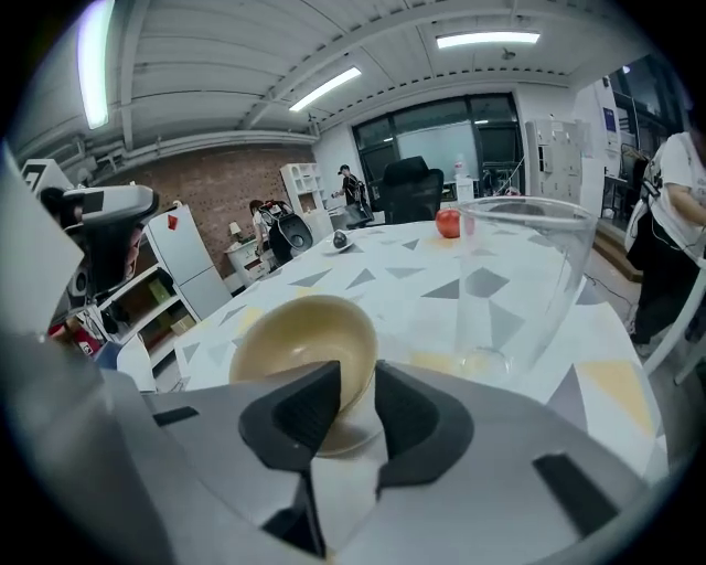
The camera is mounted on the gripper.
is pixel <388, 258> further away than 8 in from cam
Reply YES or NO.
YES
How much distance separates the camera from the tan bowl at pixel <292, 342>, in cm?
Approx. 14.7 cm
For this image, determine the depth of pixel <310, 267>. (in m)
Approx. 0.433 m
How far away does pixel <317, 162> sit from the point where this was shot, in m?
Approx. 3.771 m
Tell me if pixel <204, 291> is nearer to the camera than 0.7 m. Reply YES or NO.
NO
